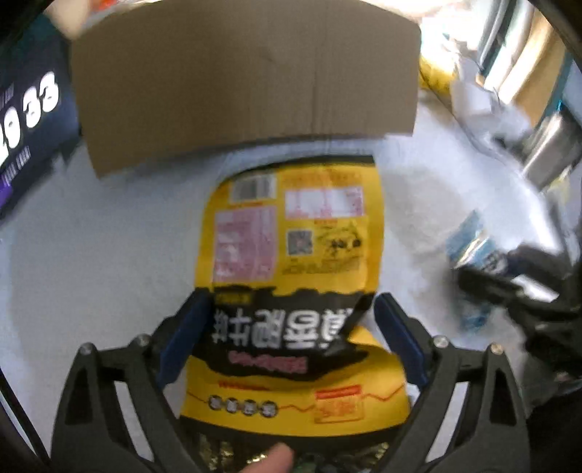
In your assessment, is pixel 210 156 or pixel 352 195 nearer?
pixel 352 195

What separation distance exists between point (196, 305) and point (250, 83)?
0.417ft

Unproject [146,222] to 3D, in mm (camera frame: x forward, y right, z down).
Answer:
(132, -100, -10)

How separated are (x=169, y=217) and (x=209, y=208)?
0.033 metres

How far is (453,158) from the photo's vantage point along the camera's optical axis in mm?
201

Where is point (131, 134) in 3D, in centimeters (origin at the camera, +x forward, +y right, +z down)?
(10.2, -9.8, -6.3)

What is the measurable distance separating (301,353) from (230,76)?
152 mm

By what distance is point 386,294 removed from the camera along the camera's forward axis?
0.337 ft

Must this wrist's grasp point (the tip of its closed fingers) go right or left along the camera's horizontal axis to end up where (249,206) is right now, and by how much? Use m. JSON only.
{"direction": "left", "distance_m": 0.022}

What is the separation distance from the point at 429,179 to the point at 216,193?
0.186m

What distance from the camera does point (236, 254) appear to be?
11.5 cm

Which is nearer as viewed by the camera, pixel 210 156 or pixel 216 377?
pixel 216 377

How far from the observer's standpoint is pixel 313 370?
0.085 metres

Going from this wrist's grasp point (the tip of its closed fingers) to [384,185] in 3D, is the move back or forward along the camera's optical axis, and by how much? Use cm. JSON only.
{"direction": "forward", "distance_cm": 3.6}

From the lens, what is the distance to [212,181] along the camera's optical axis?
152 millimetres

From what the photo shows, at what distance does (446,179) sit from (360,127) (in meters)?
0.110

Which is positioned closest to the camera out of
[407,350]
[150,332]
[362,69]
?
[407,350]

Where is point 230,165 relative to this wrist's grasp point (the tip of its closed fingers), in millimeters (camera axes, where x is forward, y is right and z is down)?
(29, -45, -88)

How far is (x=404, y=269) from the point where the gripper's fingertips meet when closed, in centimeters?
7.9

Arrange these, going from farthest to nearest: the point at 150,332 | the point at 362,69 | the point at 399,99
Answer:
the point at 399,99 > the point at 362,69 > the point at 150,332

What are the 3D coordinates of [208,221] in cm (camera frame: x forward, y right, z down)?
(12.7, -4.9, -0.8)

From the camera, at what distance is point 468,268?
0.330 feet

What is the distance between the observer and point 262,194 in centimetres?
12.2

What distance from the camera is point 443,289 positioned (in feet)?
0.430

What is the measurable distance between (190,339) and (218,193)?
87 millimetres

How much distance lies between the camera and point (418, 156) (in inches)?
7.57

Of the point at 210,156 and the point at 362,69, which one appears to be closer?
the point at 362,69
